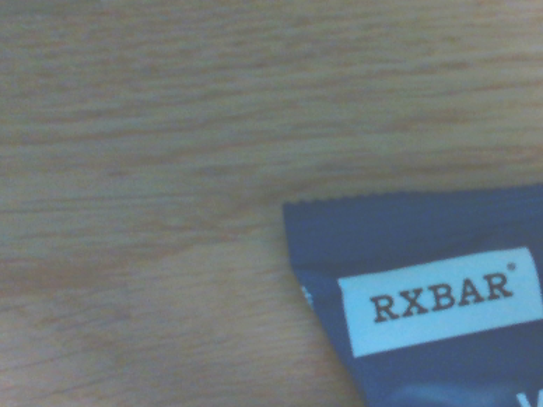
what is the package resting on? the package is on a wood-grain surface.
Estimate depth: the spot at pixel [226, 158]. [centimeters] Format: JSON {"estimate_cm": 15.9}
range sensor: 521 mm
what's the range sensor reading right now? 521 mm
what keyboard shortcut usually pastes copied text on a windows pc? ctrl+v
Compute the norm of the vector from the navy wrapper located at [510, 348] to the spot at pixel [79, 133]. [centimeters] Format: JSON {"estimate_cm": 8.6}
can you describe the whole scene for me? a wood-grain surface fills most of the view, and it looks a bit blurry. in the lower right corner there's a dark blue package with a crimped edge and a pale label, and it's cut off by the edge of the photo.
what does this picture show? it shows part of a dark blue rxbar wrapper lying on a wood-grain surface.
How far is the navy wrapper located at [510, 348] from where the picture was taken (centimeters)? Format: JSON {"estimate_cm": 14.0}
